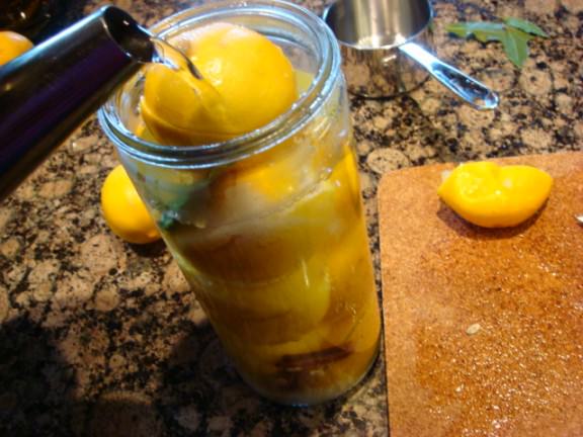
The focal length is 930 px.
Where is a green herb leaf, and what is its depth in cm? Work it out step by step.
Location: (502, 34)
Edge pixels: (447, 25), (546, 36)
Span in pixels = sqrt((546 - 447)^2 + (36 - 25)^2) = 100 px
Actual span: about 6.9 cm
Distance = focal length * actual span / span in pixels = 930 * 6.9 / 100 = 64.2 cm
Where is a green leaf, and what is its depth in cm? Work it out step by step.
Location: (478, 29)
Edge pixels: (445, 27), (503, 31)
Span in pixels = sqrt((503 - 445)^2 + (31 - 27)^2) = 58 px
Actual span: about 4.1 cm
Distance = focal length * actual span / span in pixels = 930 * 4.1 / 58 = 65.7 cm
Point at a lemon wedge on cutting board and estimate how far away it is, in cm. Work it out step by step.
Location: (495, 192)
Edge pixels: (437, 193), (550, 192)
Span in pixels = sqrt((550 - 437)^2 + (193 - 192)^2) = 113 px
Actual span: about 6.3 cm
Distance = focal length * actual span / span in pixels = 930 * 6.3 / 113 = 51.8 cm
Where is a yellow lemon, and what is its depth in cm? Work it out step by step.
Location: (222, 91)
Edge pixels: (143, 117), (288, 61)
Span in pixels = sqrt((288 - 143)^2 + (117 - 61)^2) = 155 px
Actual span: about 6.5 cm
Distance = focal length * actual span / span in pixels = 930 * 6.5 / 155 = 39.0 cm
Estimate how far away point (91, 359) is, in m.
0.531
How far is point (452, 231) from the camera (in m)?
0.540
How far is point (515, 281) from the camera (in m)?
0.515
